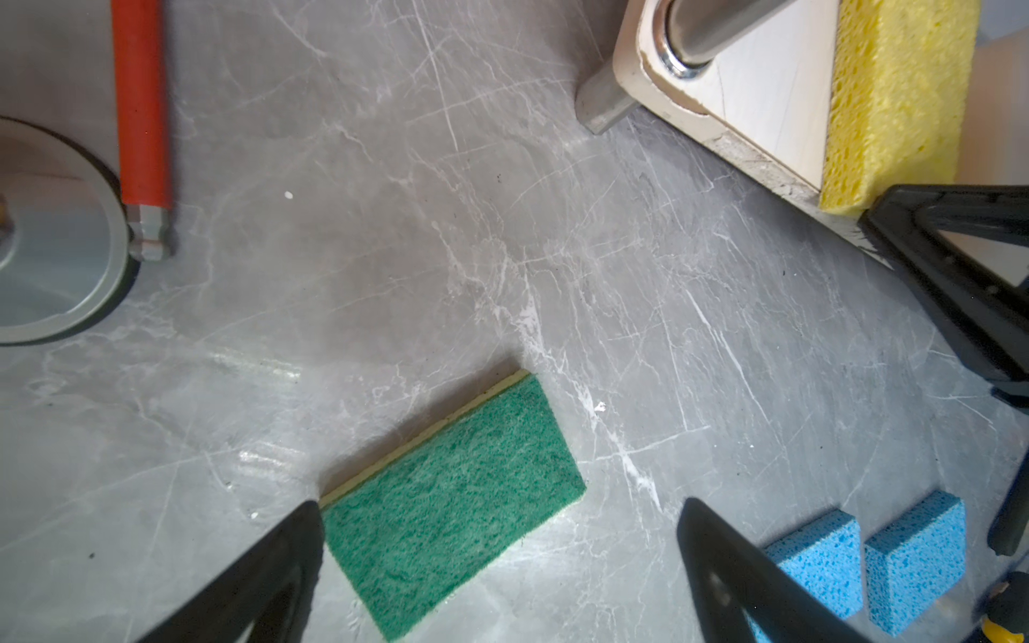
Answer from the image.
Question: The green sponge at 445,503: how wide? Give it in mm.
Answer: 70

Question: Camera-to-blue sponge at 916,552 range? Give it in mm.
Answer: 314

